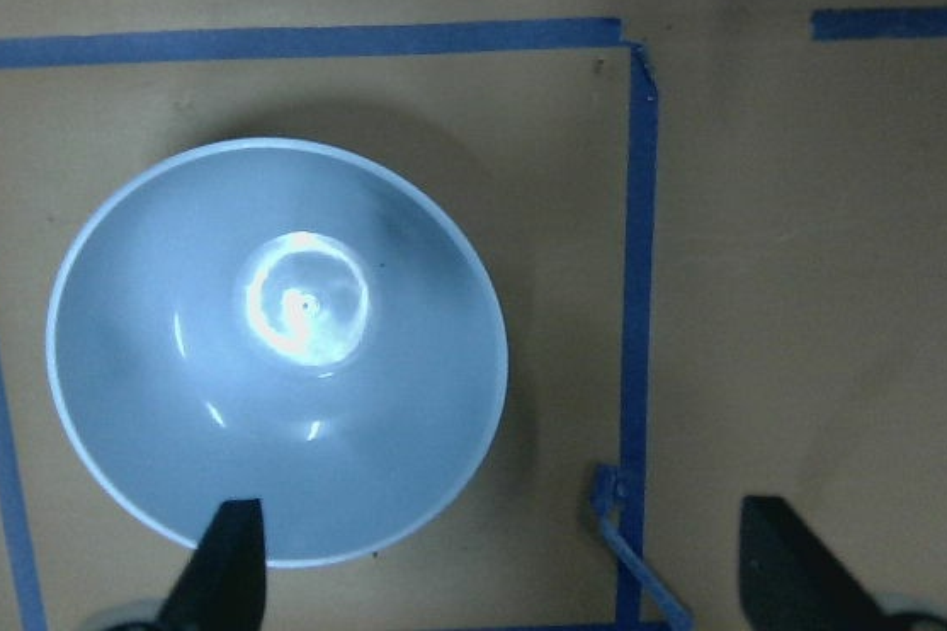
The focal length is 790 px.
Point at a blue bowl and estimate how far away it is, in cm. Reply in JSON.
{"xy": [276, 325], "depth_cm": 28.4}
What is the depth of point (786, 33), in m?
0.259
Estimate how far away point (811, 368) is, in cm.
28.9
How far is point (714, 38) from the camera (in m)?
0.259
